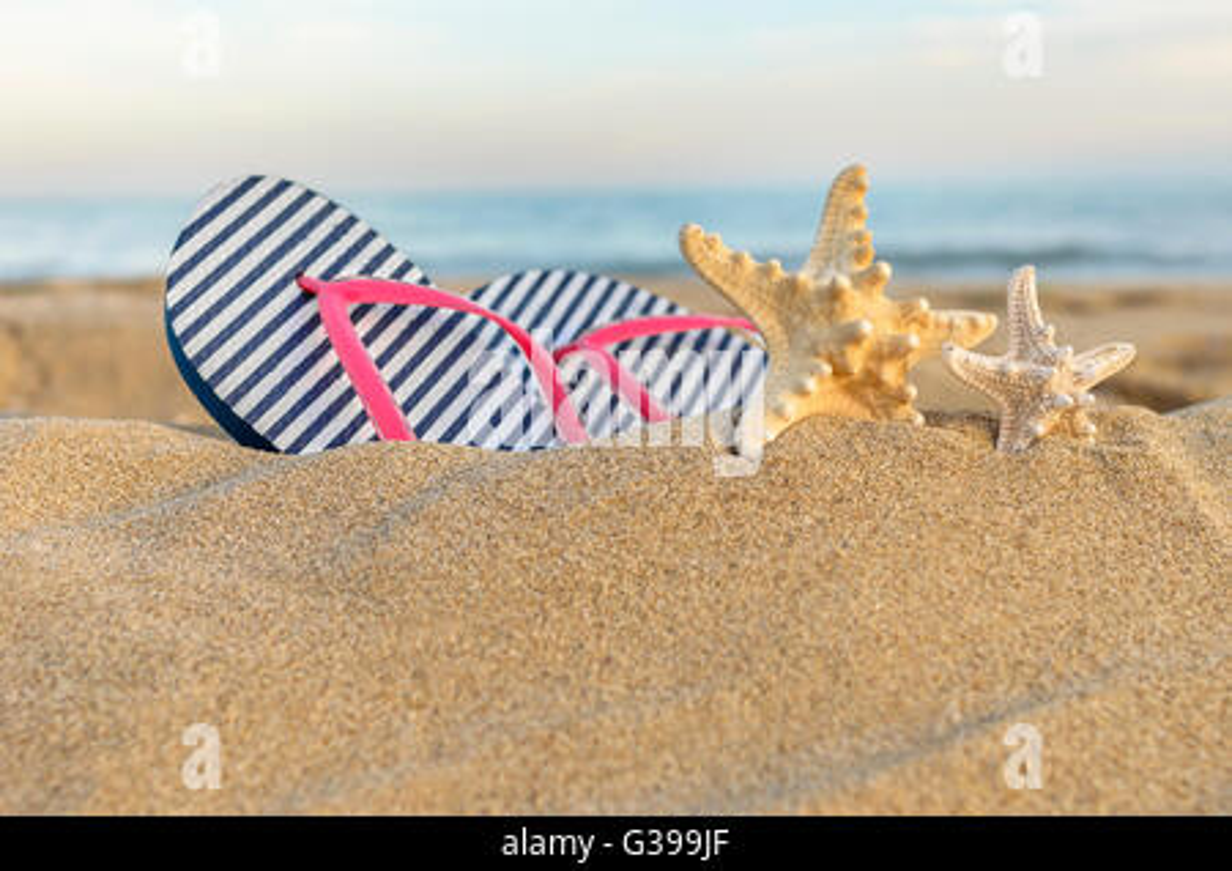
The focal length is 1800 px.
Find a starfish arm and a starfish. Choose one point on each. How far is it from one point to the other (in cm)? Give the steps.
Starfish arm: at (740, 280), depth ≈ 69.1 cm
Starfish: at (830, 321), depth ≈ 68.2 cm
Difference in the image plane ≈ 3.7 cm
Depth difference = 69.1 - 68.2 = 0.9 cm
Straight-line distance = √(difference in the image plane² + depth difference²) = √(3.7² + 0.9²) = 3.8 cm
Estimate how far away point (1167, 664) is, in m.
0.600
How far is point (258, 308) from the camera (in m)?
0.841
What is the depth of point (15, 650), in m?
0.600
